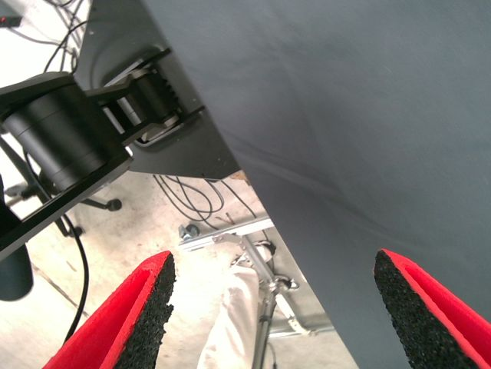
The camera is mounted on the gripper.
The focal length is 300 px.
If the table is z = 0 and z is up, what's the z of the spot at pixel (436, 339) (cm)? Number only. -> 16.2
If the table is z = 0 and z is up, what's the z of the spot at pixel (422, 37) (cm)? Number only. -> 0.0
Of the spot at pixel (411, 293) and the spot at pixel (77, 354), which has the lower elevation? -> spot at pixel (411, 293)
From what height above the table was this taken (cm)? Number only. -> 21.1
